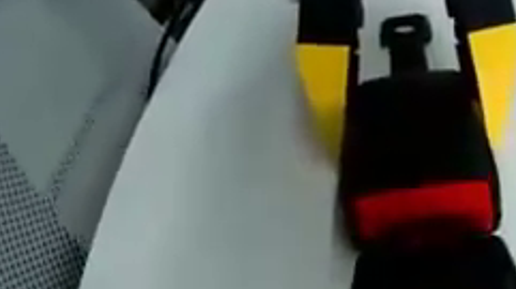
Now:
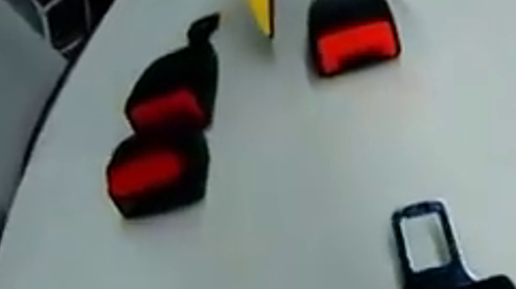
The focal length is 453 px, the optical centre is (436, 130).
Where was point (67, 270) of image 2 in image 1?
out of view
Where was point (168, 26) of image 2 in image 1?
hidden
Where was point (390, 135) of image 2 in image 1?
out of view
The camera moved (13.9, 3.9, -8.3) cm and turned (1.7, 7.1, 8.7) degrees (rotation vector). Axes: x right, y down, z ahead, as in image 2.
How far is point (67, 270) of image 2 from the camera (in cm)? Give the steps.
In image 1: out of view, so can't triangulate
Depth by eye ~ 16.9 cm
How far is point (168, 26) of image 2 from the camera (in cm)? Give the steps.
In image 1: hidden, so can't triangulate
Depth by eye ~ 35.1 cm
